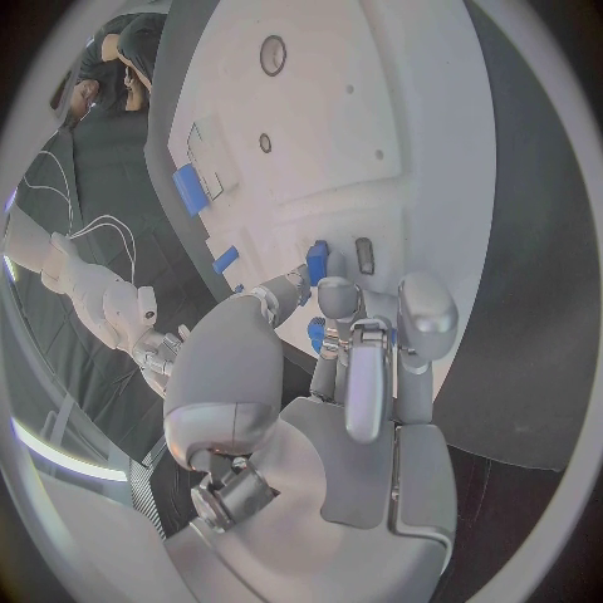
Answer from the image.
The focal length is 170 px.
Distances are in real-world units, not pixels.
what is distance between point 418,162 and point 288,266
5.8 inches.
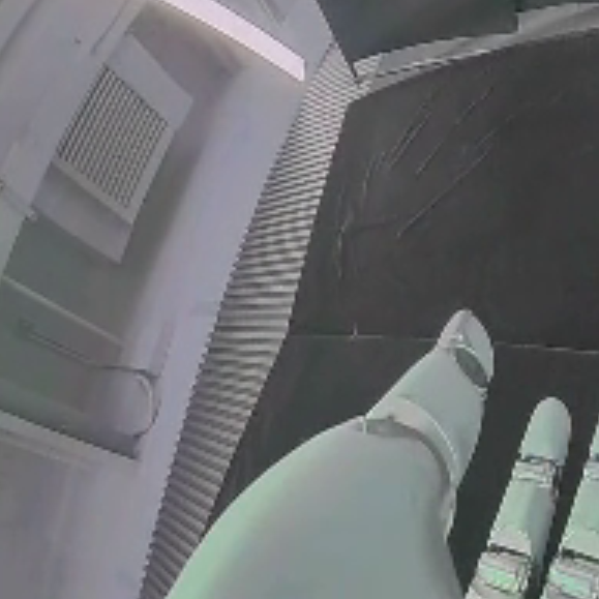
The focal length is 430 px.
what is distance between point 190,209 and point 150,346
23.8 inches.
